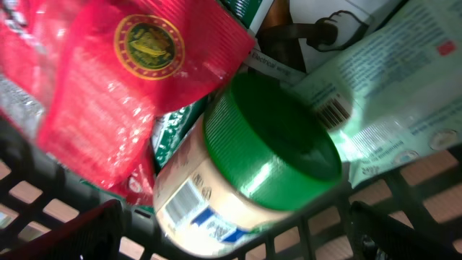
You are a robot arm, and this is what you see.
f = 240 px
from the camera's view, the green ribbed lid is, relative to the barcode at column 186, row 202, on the right.
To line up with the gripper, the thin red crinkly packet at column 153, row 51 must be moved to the right in this image.
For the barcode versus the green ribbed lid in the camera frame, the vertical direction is down.
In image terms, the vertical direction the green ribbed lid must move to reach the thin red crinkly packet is up.
